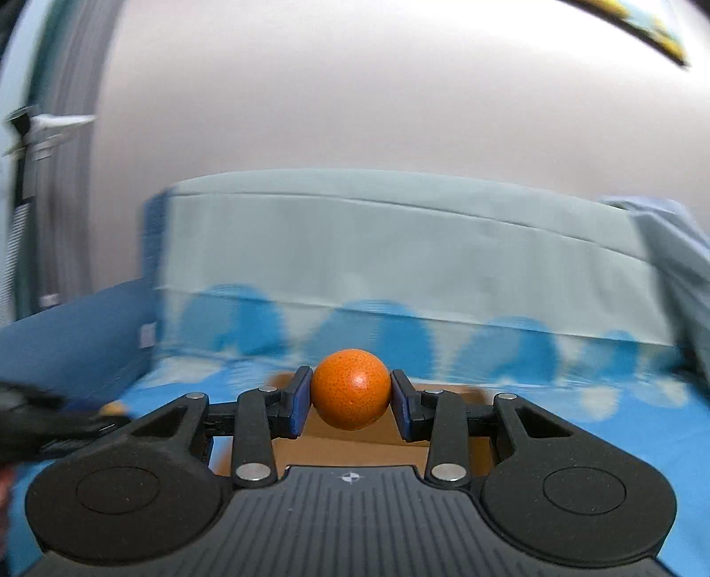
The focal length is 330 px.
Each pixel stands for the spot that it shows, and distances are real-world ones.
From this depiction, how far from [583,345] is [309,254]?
2.169 feet

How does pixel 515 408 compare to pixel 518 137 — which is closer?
pixel 515 408

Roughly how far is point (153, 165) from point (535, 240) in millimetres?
1057

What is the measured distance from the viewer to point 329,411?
0.388 feet

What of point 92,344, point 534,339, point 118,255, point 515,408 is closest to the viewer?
point 515,408

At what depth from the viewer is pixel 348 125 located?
77.0 cm

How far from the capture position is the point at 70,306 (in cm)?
50.5

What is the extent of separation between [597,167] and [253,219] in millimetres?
963

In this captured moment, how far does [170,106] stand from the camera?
77.3 cm

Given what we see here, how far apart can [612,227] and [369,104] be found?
2.300 ft

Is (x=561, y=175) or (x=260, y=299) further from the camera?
(x=561, y=175)

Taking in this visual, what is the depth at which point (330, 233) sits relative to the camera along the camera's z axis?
668 millimetres

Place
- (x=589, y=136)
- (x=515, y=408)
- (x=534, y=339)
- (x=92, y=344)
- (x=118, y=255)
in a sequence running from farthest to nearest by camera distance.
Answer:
(x=118, y=255), (x=589, y=136), (x=534, y=339), (x=92, y=344), (x=515, y=408)

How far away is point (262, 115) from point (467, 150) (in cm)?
55.2

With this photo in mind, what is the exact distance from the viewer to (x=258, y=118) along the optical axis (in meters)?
0.78

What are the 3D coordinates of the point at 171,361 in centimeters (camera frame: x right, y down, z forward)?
(-42.3, 14.9, 68.7)

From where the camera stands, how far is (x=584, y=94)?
687 millimetres

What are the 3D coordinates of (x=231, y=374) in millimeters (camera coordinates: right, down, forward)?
(-259, 164, 671)

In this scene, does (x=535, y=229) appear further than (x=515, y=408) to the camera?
Yes

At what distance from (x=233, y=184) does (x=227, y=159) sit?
7.26 inches

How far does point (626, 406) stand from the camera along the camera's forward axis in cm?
51.2

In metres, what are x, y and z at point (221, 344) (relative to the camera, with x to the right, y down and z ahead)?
(-0.289, 0.103, 0.689)

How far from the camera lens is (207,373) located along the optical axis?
665mm
